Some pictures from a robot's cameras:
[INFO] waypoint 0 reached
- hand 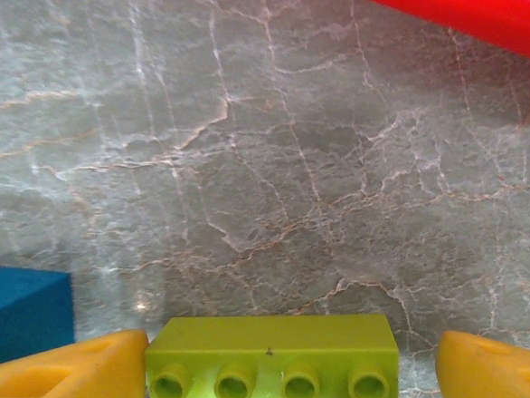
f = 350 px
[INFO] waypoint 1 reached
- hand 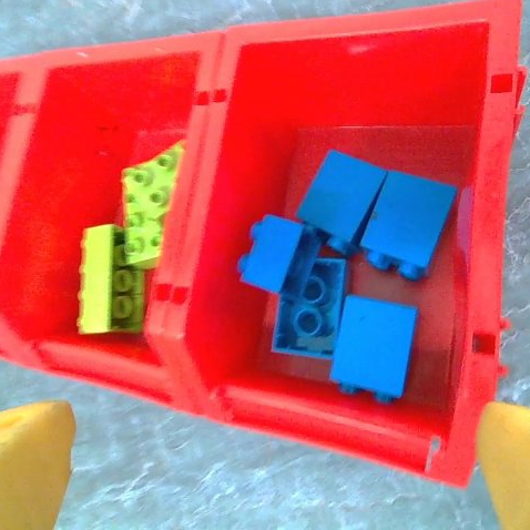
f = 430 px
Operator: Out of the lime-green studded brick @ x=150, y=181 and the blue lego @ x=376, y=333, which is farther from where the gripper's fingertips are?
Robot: The lime-green studded brick
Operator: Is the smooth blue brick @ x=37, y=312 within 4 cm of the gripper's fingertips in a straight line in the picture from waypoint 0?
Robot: No
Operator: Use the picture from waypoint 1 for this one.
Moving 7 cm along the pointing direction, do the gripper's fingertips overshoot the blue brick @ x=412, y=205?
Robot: No
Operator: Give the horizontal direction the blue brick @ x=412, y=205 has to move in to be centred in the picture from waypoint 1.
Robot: Left
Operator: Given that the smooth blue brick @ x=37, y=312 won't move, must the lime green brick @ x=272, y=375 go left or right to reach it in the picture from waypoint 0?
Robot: Left
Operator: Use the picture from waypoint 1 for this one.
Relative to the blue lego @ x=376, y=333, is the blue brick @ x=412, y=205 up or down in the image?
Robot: Up
